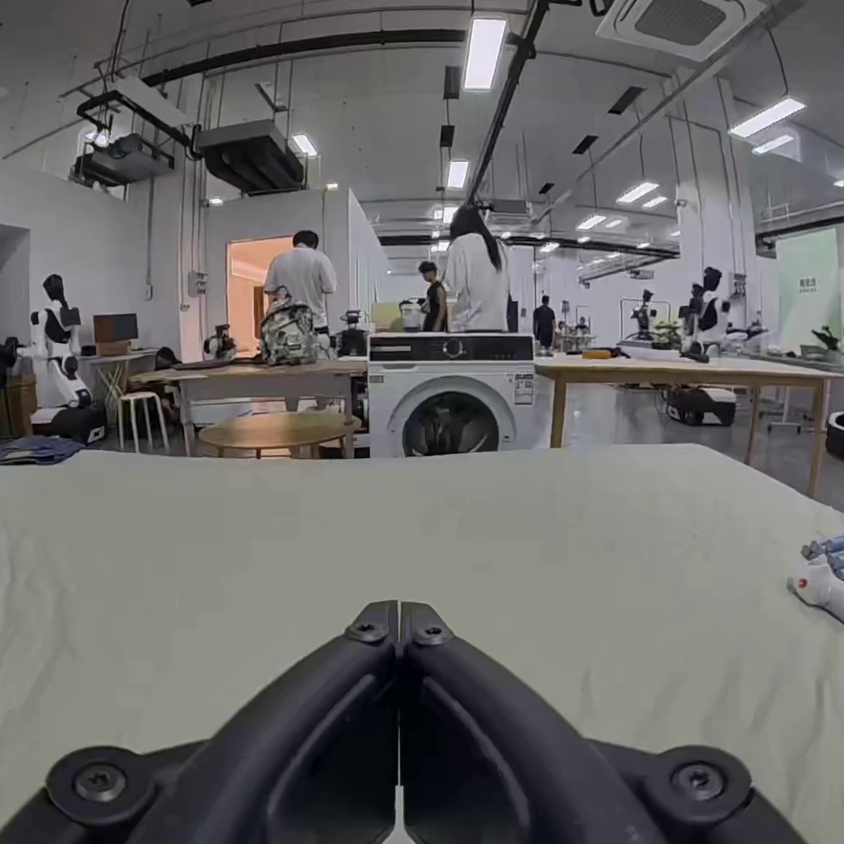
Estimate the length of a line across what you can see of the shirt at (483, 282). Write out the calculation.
Real size ≈ 39.5 cm
Edges: (444, 282), (508, 282)
Size in pixels = 508 - 444 = 64 px
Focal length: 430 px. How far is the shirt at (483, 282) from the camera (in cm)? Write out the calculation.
Depth = focal length × real size / size in pixels = 430 × 39.5 / 64 = 265.4 cm
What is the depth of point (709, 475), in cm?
77.3
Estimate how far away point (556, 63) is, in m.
4.988
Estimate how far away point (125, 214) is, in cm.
510.0
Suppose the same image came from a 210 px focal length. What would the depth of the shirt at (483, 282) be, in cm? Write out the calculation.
Depth = focal length × real size / size in pixels = 210 × 39.5 / 64 = 129.6 cm
